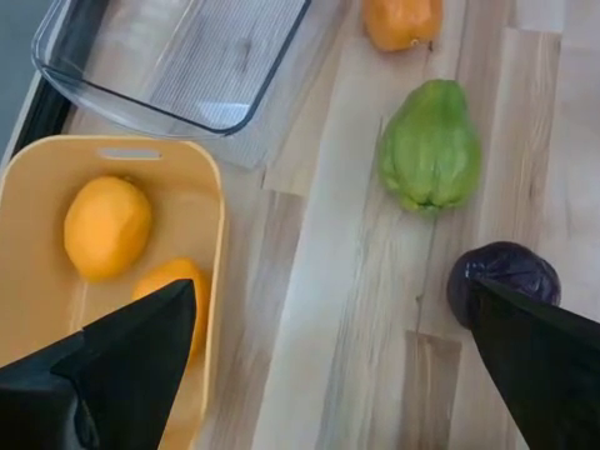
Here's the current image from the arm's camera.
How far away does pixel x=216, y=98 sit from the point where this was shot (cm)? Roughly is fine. 34 cm
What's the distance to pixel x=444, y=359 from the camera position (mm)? 284 mm
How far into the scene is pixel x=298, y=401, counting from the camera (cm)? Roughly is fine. 29 cm
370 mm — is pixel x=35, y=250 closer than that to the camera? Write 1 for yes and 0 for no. 1
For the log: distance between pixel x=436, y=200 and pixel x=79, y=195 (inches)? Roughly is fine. 10 in
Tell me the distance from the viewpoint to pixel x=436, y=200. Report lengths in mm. 266 mm
